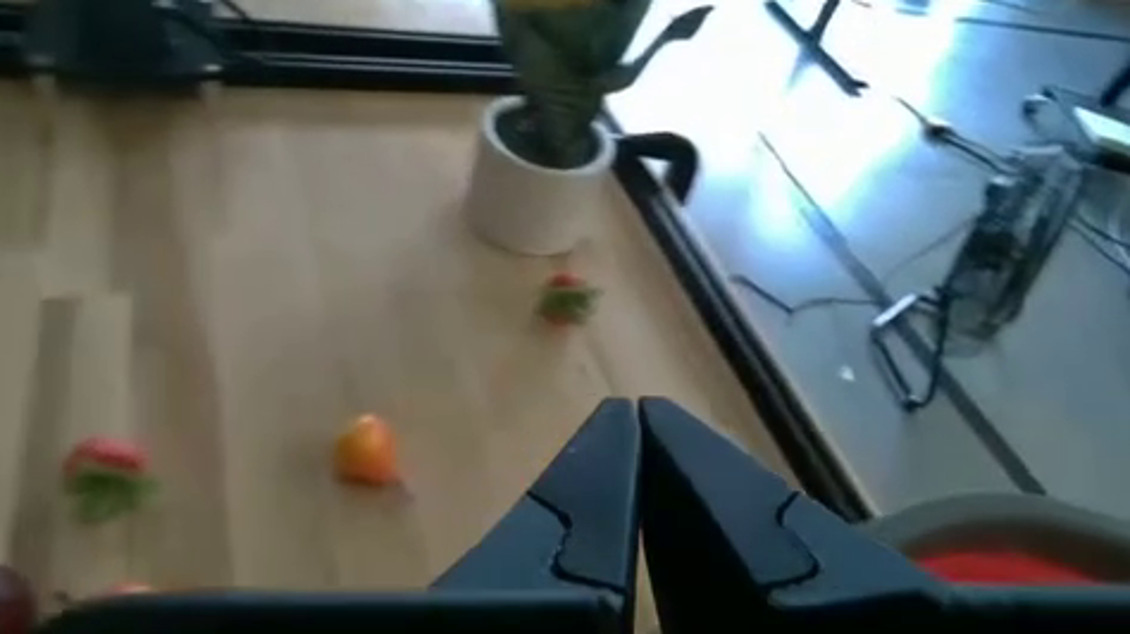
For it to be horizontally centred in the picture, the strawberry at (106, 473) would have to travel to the right.
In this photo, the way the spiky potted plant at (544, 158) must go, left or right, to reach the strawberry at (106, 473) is left.
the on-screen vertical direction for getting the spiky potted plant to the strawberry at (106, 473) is down
